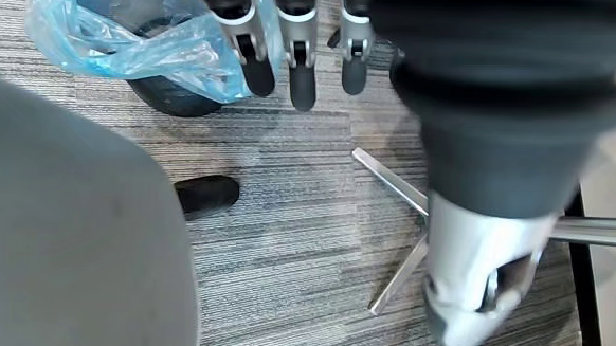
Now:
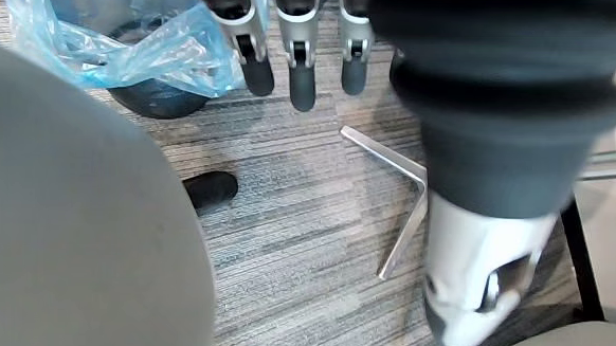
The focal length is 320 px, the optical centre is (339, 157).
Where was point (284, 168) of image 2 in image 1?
[289, 182]
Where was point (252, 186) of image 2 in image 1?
[254, 196]
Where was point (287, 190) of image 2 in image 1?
[288, 205]
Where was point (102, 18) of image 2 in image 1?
[134, 11]
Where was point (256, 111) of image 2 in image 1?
[270, 121]
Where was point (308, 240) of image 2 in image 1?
[302, 260]
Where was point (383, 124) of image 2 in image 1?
[397, 151]
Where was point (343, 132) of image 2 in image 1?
[354, 154]
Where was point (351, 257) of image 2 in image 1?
[344, 285]
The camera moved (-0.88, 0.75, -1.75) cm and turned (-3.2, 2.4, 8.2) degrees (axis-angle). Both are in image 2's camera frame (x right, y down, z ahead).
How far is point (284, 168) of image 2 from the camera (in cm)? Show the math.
In image 1: (289, 182)
Lens distortion: small
Without the rotation = (289, 182) rotated by (3.2, -2.4, -8.2) degrees = (278, 172)
Parallax in x = 278 − 284 = -6 px, too small to triangulate
Depth by eye ≈ 63.5 cm
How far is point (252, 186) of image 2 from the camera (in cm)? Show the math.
In image 1: (254, 196)
Lens distortion: small
Without the rotation = (254, 196) rotated by (3.2, -2.4, -8.2) degrees = (245, 191)
Parallax in x = 245 − 252 = -7 px, too small to triangulate
Depth by eye ≈ 60.4 cm
